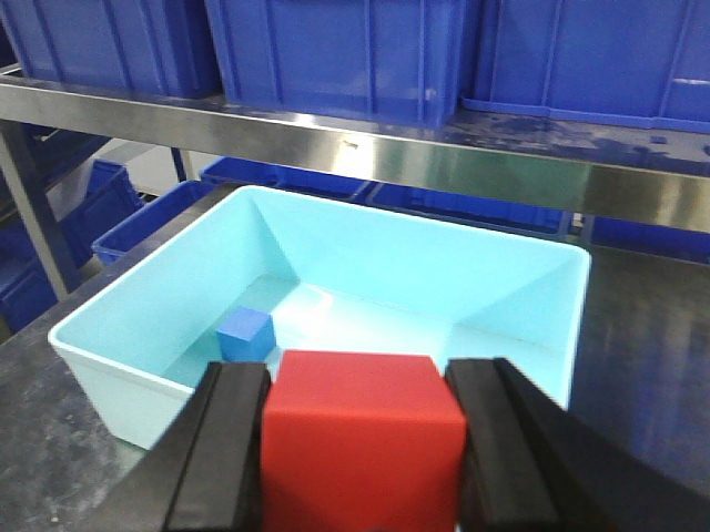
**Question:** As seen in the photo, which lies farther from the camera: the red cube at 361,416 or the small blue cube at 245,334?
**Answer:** I'd go with the small blue cube.

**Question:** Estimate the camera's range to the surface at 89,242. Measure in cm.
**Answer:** Looks like 155.8 cm.

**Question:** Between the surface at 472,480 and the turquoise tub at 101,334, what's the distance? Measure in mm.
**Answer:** Looks like 376 mm.

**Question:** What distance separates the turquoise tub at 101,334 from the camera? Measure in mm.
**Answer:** It's 403 mm away.

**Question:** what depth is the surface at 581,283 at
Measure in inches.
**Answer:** Roughly 15.2 in.

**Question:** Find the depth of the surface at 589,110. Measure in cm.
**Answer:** 69.2 cm or so.

